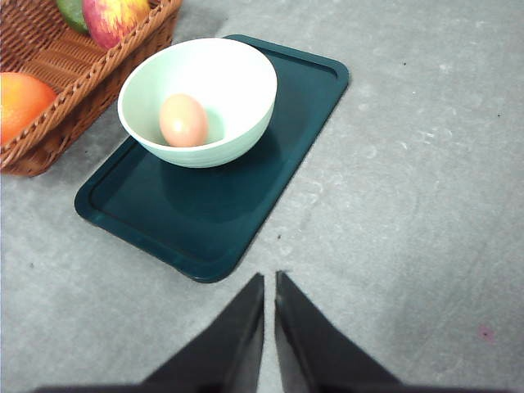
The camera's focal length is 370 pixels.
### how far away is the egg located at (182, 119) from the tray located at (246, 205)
About 9.0cm

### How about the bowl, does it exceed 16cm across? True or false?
False

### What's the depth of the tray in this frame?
About 31.5cm

